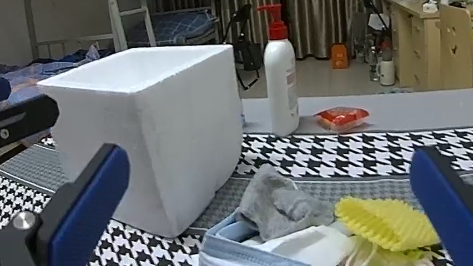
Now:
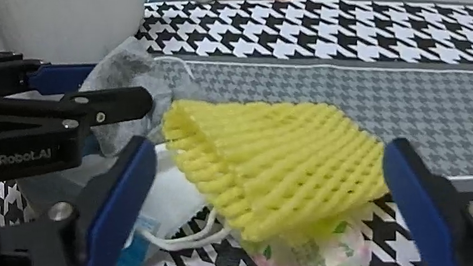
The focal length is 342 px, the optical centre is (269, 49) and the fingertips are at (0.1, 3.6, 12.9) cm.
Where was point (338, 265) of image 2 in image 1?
out of view
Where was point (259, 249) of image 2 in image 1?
out of view
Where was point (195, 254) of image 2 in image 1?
out of view
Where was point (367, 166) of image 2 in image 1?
[429, 225]
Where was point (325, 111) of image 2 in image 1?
[401, 203]
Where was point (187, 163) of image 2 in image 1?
[359, 227]
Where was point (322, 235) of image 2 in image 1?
[414, 260]
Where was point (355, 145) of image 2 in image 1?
[422, 217]
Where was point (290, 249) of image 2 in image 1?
out of view
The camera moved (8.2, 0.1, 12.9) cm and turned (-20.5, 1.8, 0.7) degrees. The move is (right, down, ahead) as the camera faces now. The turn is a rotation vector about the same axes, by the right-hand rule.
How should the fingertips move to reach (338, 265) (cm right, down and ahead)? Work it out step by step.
Match in image 1: out of view, so can't triangulate
Depth by eye ≈ 11.0 cm
Right of the camera ≈ 2.7 cm
Down from the camera ≈ 8.3 cm
From the fingertips = (right, down, depth) − fingertips = (2.7, 8.3, 11.0) − (0.1, 3.6, 12.9) = (2.6, 4.7, -1.9) cm
If I closed now, would that point be between the fingertips? no
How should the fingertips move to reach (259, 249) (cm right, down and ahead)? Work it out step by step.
Match in image 1: out of view, so can't triangulate
Depth by eye ≈ 12.8 cm
Right of the camera ≈ -0.4 cm
Down from the camera ≈ 8.5 cm
From the fingertips = (right, down, depth) − fingertips = (-0.4, 8.5, 12.8) − (0.1, 3.6, 12.9) = (-0.5, 4.9, -0.1) cm
If I closed now, would that point be between the fingertips? no
